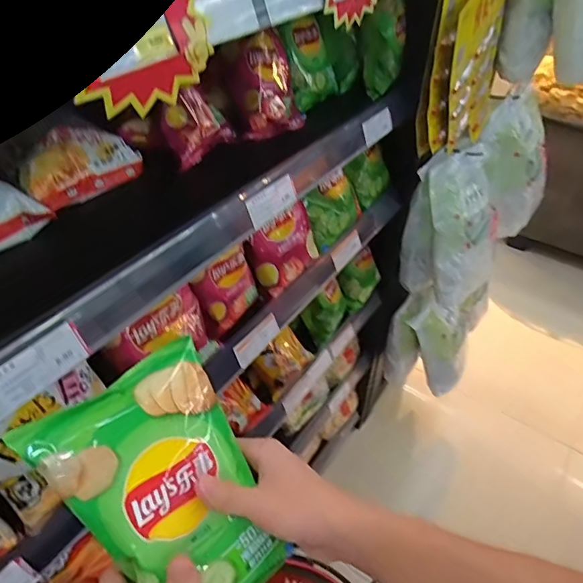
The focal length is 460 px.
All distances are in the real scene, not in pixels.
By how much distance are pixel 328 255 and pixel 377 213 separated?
0.26 m

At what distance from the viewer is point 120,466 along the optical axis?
0.30 m

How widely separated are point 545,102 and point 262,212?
1.72 metres

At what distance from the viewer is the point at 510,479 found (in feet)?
5.01

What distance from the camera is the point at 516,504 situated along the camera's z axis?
59.04 inches

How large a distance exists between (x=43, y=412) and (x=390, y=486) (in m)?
1.42

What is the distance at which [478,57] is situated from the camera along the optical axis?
32.67 inches

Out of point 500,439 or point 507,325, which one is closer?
point 500,439

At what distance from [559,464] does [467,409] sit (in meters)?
0.34

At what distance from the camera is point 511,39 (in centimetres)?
95.6

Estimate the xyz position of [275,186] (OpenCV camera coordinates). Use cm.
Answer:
(-2.0, -13.6, 59.7)

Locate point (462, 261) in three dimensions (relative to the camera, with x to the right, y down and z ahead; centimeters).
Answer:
(38.8, -6.9, 104.2)

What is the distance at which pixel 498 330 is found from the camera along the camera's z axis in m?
1.95

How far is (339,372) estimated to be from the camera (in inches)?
49.34

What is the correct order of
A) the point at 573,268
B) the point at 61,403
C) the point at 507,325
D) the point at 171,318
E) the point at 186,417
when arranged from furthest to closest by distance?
the point at 573,268 > the point at 507,325 > the point at 171,318 > the point at 61,403 > the point at 186,417

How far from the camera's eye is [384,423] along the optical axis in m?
1.58

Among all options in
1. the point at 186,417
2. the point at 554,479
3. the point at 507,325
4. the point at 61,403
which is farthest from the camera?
the point at 507,325

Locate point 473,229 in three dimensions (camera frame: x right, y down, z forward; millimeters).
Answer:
(402, -137, 1017)

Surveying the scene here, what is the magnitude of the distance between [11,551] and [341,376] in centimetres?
89.8

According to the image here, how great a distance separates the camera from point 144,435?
1.029ft

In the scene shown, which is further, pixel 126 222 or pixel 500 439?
pixel 500 439

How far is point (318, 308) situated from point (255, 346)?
30.1 cm
